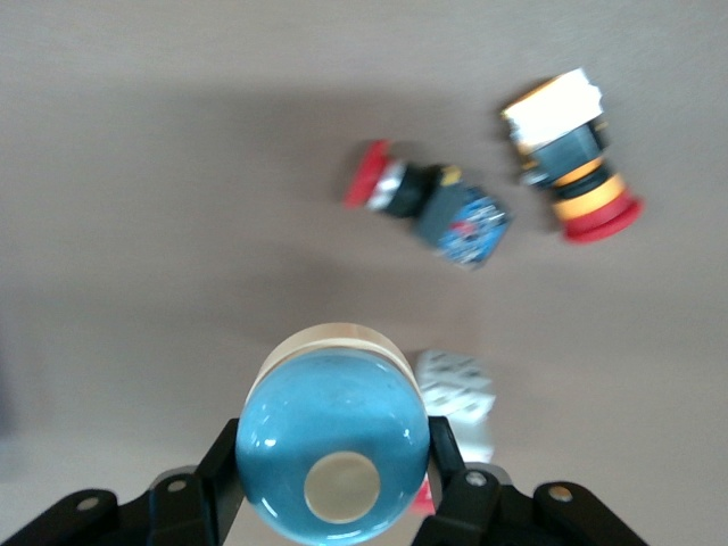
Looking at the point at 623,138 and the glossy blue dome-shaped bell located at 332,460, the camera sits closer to the glossy blue dome-shaped bell located at 332,460.
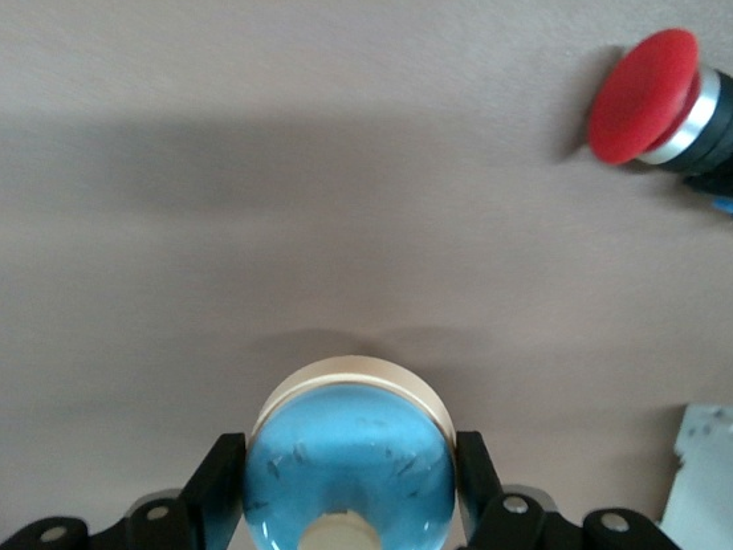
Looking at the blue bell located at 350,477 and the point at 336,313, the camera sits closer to the blue bell located at 350,477.
